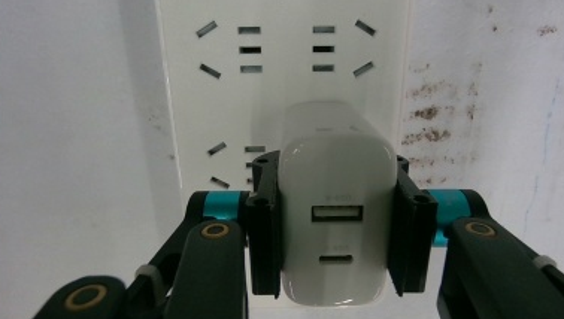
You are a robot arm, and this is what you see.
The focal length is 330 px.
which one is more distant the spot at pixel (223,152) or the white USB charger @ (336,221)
The spot at pixel (223,152).
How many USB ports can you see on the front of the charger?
There are two USB ports on the front of the charger.
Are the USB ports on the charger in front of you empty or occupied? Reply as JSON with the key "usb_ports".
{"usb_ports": "empty"}
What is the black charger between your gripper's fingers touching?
The charger is white, not black.
